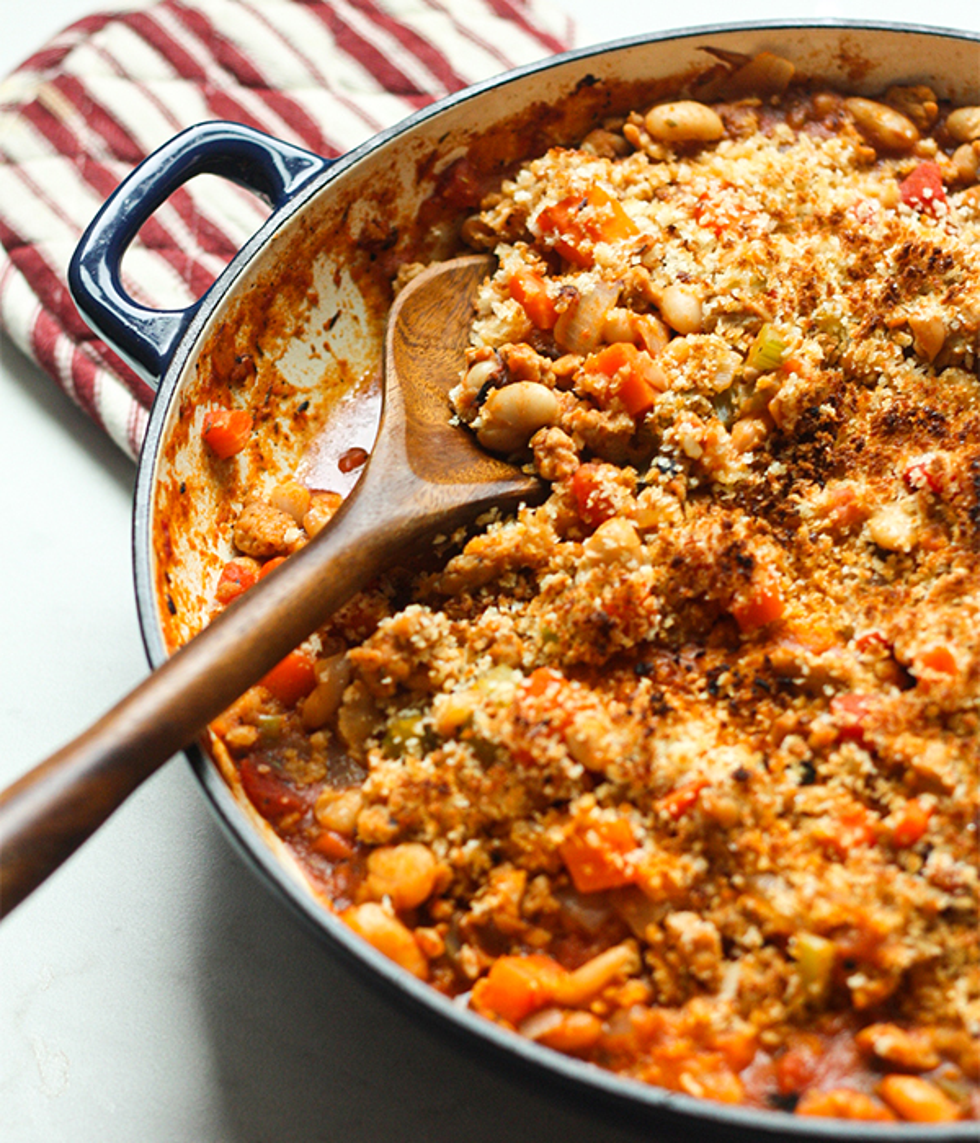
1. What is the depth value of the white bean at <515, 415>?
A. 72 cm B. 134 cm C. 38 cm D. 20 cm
C.
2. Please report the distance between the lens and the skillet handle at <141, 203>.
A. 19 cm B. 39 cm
B.
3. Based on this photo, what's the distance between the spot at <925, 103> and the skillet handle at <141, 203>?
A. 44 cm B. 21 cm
B.
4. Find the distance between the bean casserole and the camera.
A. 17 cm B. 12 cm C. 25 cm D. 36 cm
D.
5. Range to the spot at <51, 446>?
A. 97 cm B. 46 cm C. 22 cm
B.
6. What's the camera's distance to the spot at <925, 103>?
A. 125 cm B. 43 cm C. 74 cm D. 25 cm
B.
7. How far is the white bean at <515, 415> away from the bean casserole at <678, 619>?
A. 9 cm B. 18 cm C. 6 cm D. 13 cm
C.
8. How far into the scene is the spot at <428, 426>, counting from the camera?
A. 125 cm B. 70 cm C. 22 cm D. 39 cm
D.
